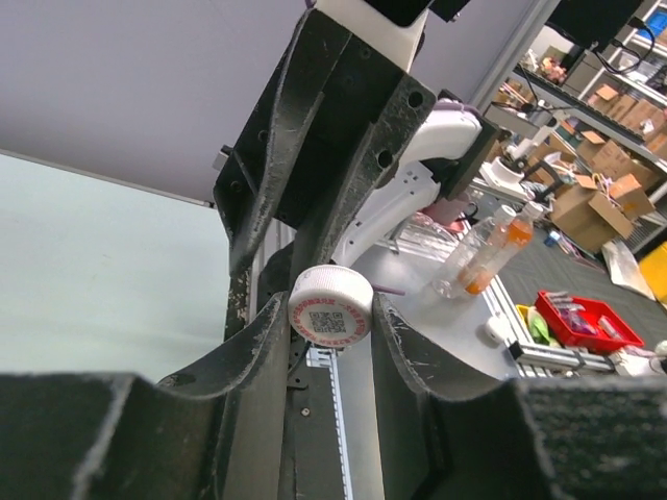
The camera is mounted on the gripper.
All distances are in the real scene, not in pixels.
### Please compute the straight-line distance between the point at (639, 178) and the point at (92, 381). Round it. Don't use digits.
Four hundred thirty centimetres

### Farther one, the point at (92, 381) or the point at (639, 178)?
The point at (639, 178)

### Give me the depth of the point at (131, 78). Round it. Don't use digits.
Sixty-three centimetres

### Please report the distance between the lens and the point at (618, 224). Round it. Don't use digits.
Three hundred twenty-four centimetres

